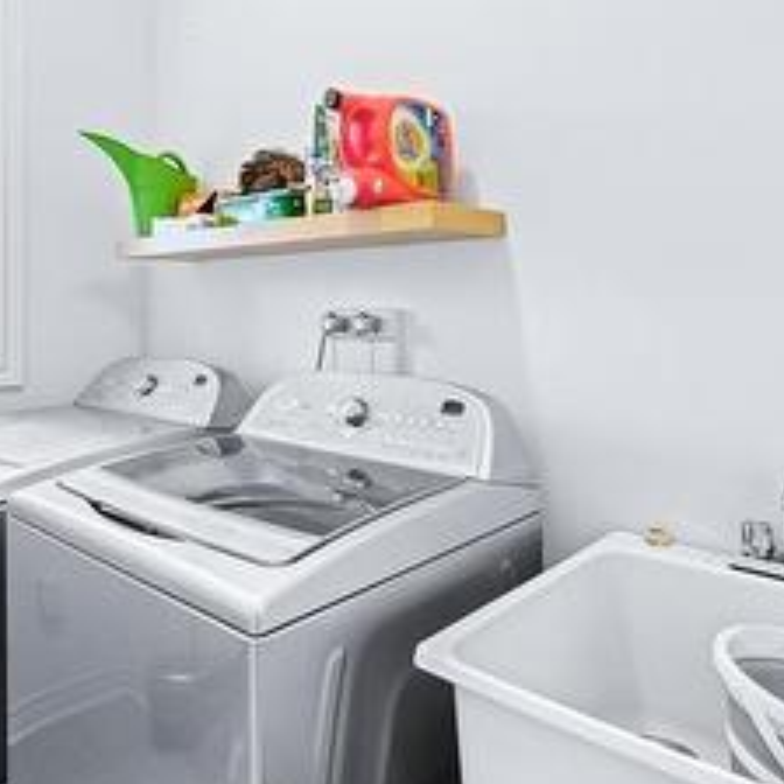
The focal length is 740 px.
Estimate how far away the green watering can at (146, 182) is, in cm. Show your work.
Opposite edges: (87, 130), (147, 234)
True size ~ 33.5 cm
Apparent size = sqrt((147 - 87)**2 + (234 - 130)**2) = 120 px
Distance = focal length * true size / apparent size = 740 * 33.5 / 120 = 206.6 cm
